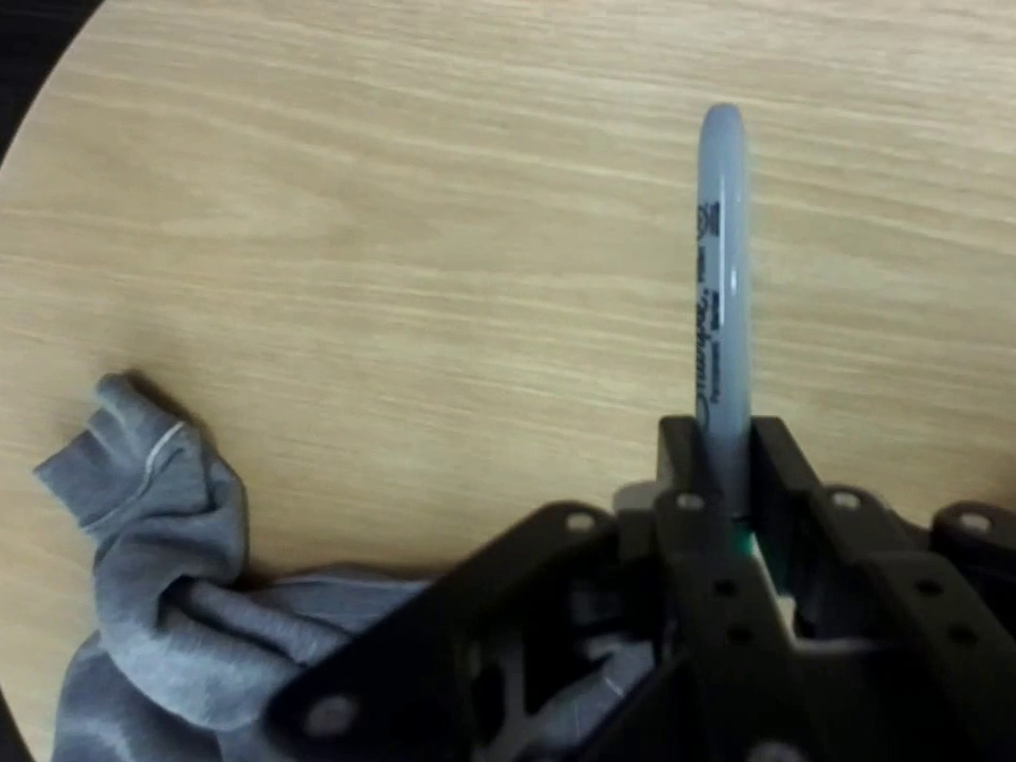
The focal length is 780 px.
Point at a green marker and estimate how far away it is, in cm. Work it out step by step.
Pixel: (724, 266)
Opposite edges: (696, 311), (749, 311)
Size in pixels = 749 - 696 = 53 px
Physical size ≈ 1.1 cm
Depth = focal length × physical size / size in pixels = 780 × 1.1 / 53 = 16.2 cm
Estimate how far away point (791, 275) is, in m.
0.299
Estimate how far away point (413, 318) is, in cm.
34.4
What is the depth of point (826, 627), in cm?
12.2
